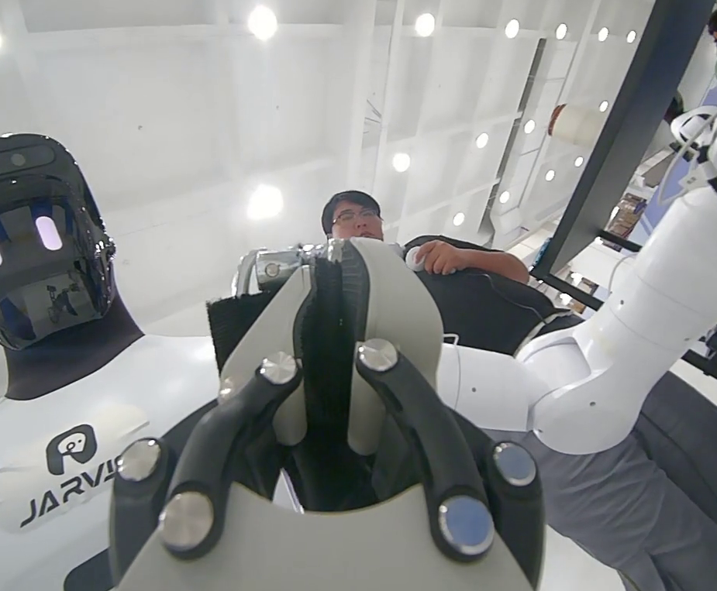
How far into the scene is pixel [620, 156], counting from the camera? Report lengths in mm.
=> approx. 712 millimetres
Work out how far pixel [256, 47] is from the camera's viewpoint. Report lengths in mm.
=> approx. 2383 millimetres
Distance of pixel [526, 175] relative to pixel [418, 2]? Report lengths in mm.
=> approx. 3272 millimetres
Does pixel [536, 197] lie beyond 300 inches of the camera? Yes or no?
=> no
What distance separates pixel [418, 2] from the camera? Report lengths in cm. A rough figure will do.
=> approx. 308 centimetres
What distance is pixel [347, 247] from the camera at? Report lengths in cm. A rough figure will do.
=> approx. 12 centimetres
